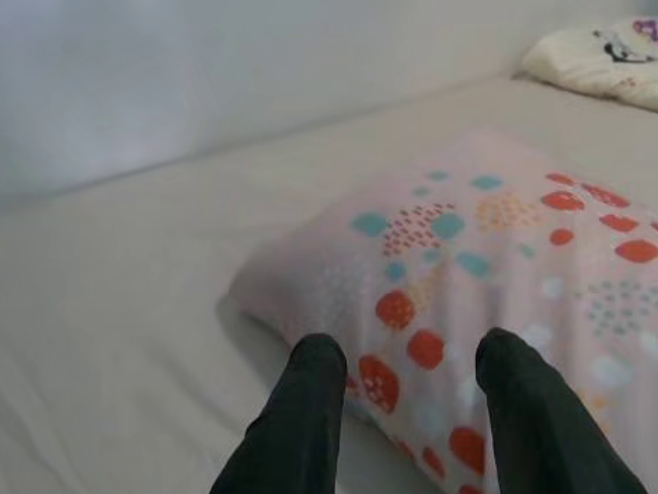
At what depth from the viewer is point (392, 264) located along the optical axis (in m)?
0.485

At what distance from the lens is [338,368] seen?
0.330ft

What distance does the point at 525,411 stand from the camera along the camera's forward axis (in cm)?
7.9

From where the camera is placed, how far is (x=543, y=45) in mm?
1225

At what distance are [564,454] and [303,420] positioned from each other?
35 mm

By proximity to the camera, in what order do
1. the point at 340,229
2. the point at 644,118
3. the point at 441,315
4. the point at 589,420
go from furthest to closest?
the point at 644,118, the point at 340,229, the point at 441,315, the point at 589,420

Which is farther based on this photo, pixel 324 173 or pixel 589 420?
pixel 324 173

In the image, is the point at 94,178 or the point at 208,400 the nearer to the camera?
the point at 208,400

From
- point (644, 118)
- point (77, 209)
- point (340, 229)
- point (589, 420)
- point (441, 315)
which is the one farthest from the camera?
point (644, 118)

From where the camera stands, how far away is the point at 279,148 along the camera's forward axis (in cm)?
93.7

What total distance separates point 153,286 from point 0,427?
0.209 metres

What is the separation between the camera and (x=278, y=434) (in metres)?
0.074

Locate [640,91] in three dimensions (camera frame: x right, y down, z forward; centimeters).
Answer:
(62.1, -31.0, 110.2)

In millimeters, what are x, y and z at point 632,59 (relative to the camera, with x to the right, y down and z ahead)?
(677, -419, 1237)

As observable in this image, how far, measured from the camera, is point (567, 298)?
0.400 m

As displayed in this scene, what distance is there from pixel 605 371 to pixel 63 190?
0.733m

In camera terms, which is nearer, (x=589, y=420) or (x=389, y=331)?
(x=589, y=420)

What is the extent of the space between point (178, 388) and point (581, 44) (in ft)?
3.779

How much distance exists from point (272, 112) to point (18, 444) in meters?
0.621

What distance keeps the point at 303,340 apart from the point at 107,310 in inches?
22.35

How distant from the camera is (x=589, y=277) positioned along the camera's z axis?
41.8 centimetres

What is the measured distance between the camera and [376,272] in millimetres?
485

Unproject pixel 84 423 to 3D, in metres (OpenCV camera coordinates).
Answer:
(-0.213, 0.154, 0.504)
